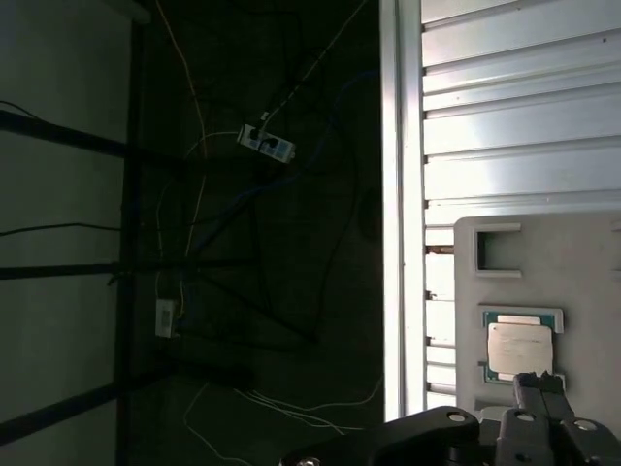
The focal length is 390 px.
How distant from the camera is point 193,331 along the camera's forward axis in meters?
1.381

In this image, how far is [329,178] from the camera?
1.143m

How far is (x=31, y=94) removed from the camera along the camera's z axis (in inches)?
46.58

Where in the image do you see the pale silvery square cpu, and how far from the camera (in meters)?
(522, 349), 0.257 meters

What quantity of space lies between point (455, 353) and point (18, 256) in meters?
1.326

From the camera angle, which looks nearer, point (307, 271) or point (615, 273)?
point (615, 273)

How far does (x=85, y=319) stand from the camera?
1.351 meters

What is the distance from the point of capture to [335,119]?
1.136m

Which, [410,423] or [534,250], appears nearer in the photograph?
[410,423]

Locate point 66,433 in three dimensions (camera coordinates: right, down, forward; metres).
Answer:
(-0.835, 0.665, 1.310)

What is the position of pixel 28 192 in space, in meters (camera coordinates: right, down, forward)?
(-0.864, -0.147, 1.174)

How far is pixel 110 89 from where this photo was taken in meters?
1.422

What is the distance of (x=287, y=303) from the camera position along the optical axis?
1206 millimetres

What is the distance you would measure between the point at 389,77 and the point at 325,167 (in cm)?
83.9

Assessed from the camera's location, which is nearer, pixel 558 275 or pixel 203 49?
pixel 558 275

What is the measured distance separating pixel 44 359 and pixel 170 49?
46.73 inches

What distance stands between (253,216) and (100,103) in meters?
0.726

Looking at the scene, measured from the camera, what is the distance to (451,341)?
0.974ft
